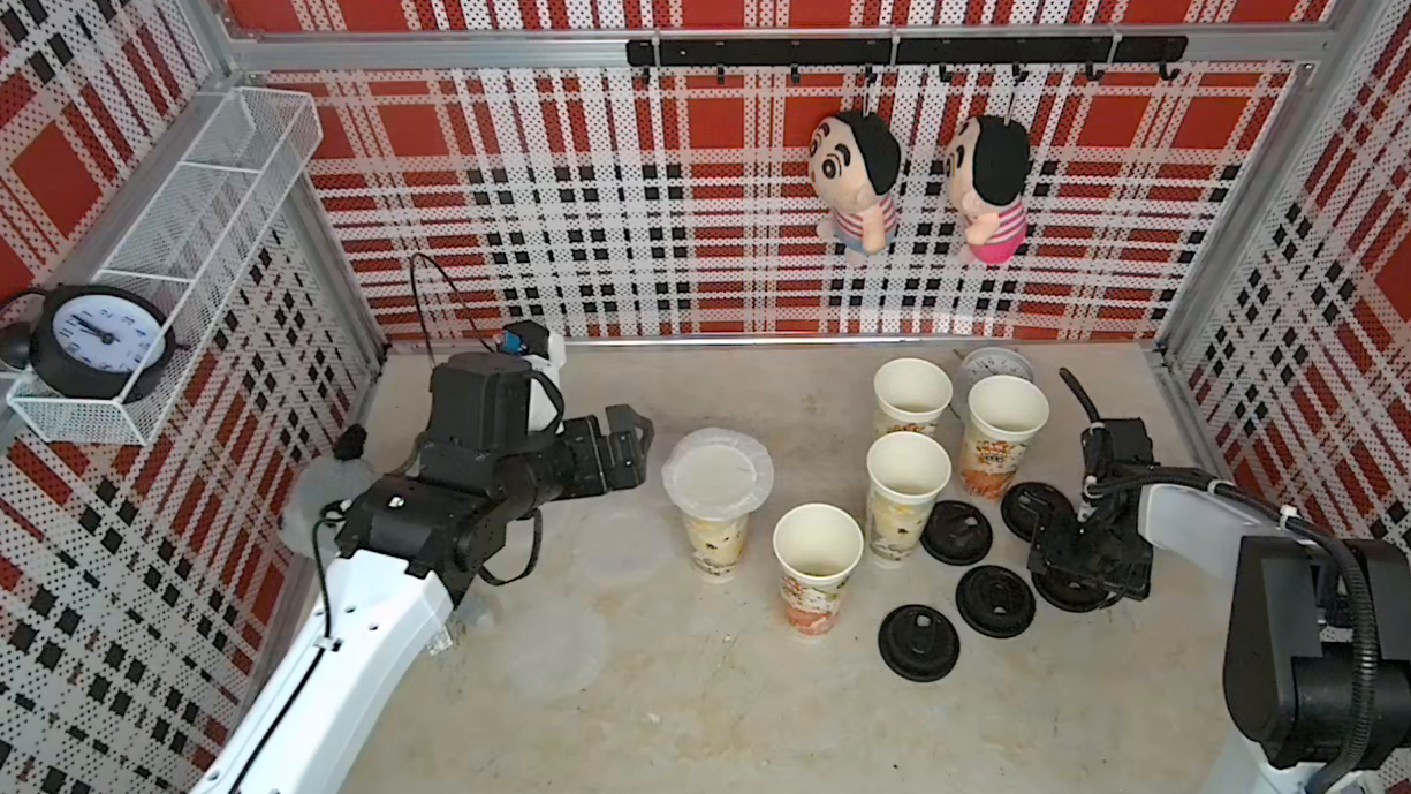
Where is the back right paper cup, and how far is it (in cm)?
(1006, 410), 97.8 cm
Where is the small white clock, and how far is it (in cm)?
(984, 363), 115.5 cm
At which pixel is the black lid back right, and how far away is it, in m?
(1032, 512), 1.029 m
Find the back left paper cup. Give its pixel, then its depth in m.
(909, 391), 0.990 m
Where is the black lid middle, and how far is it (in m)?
(994, 603), 0.954 m
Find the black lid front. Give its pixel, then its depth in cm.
(920, 643), 92.4 cm
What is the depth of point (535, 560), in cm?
66.3
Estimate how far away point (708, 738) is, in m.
0.88
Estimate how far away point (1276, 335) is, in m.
1.05
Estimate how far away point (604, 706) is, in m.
0.90
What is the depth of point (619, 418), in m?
0.68
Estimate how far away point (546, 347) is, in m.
0.69
